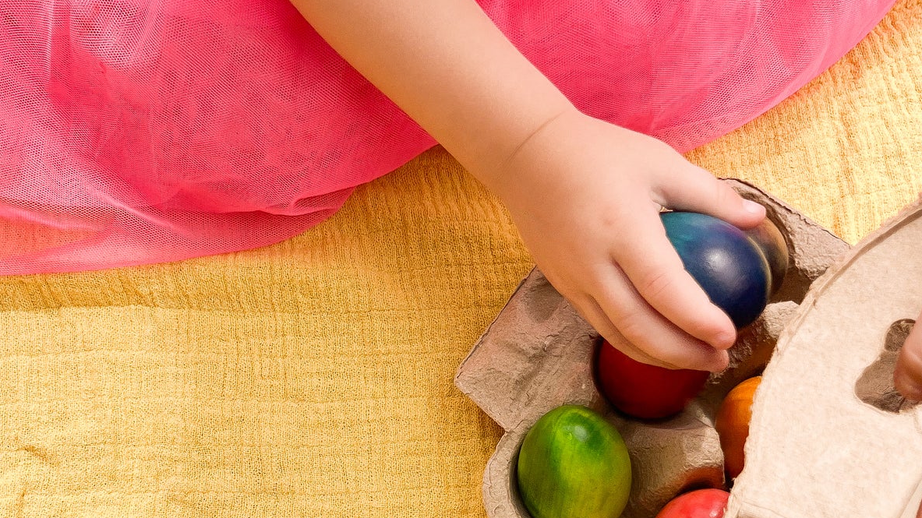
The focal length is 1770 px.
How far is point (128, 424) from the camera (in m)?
0.675
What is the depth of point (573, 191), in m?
0.594
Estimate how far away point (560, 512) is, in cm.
61.6
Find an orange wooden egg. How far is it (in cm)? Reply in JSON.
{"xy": [737, 423], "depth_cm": 62.0}
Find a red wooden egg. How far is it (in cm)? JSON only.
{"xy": [645, 385], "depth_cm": 62.5}
